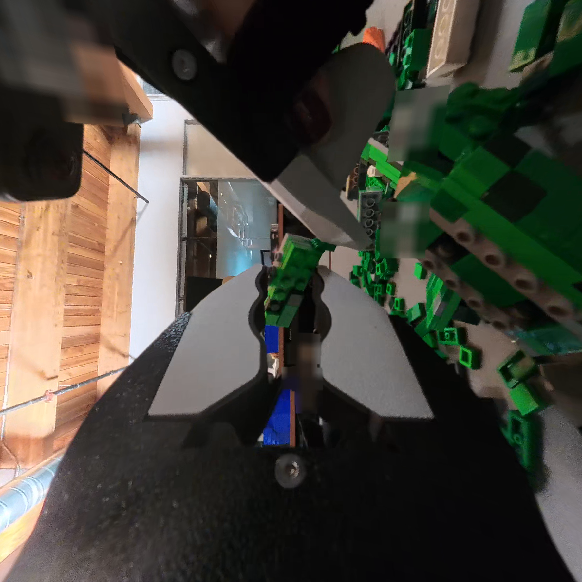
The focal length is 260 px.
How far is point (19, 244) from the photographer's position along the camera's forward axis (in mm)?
2573

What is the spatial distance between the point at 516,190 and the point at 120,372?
439.2 centimetres

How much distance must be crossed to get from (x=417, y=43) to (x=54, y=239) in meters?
3.479

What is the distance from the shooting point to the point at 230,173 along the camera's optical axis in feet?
13.427

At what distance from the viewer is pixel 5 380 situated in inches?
97.31

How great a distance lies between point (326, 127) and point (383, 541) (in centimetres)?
10.5

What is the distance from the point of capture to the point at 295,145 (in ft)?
0.280

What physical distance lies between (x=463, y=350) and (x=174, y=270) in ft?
13.814

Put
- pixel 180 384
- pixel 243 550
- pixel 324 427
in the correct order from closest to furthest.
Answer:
pixel 243 550 → pixel 180 384 → pixel 324 427

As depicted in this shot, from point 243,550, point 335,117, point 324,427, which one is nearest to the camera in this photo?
point 243,550

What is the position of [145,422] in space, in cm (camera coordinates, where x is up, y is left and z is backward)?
(-3.0, 3.4, -6.1)

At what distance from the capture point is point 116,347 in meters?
3.724

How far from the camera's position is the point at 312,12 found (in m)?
0.070

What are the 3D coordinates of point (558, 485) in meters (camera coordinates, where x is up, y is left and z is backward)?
(-0.057, -0.078, -0.079)

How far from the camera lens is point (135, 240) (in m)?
3.916

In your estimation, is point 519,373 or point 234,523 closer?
point 234,523

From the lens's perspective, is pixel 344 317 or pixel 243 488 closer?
pixel 243 488

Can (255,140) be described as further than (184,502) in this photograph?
Yes

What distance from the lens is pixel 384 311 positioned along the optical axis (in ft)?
0.313

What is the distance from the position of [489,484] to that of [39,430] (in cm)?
361.4

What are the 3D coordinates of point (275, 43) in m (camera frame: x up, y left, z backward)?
(0.069, 0.004, -0.072)

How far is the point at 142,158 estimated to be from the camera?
158.61 inches

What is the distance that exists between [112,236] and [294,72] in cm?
464.9
